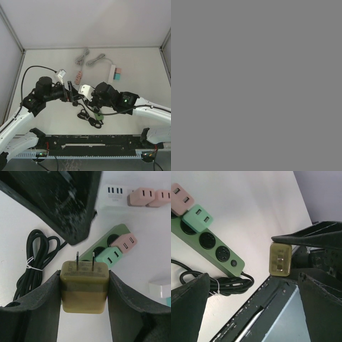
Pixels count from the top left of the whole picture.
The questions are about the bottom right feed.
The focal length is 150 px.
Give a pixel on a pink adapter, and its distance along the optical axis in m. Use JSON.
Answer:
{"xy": [177, 199], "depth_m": 0.241}

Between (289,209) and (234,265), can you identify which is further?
(289,209)

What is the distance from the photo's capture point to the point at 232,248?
399 mm

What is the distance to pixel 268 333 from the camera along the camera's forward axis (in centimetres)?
44.7

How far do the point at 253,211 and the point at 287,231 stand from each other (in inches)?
6.92

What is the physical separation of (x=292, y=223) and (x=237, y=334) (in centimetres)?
44.3

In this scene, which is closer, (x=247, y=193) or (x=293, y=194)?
(x=247, y=193)

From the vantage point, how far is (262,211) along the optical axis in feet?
1.62

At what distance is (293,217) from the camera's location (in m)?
0.62

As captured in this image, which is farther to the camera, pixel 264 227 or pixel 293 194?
pixel 293 194

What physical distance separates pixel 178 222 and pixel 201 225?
5.1 cm

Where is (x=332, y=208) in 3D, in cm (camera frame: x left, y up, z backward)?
(-34.7, 21.9, -69.8)

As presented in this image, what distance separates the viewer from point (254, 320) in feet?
1.37

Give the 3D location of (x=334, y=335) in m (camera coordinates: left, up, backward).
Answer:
(-0.041, -0.041, -0.079)

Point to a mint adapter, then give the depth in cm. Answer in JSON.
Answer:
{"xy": [197, 218], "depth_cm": 26.1}

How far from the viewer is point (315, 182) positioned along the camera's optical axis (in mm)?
676

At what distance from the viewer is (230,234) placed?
1.304 feet

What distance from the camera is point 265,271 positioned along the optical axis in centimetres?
47.5

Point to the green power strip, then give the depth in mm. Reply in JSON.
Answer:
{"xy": [214, 247], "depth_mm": 331}

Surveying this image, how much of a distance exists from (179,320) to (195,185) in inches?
13.32
